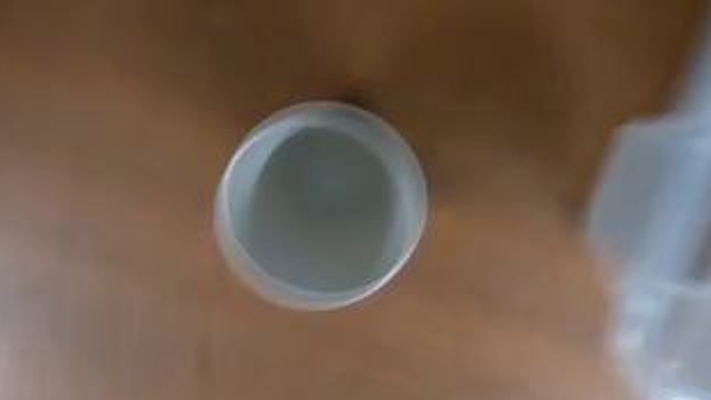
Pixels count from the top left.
the spot at pixel (555, 194) depth value ... 14 inches.
measured depth of the spot at pixel (136, 139) ... 15 inches.
the spot at pixel (178, 300) distance to camera ... 15 inches.
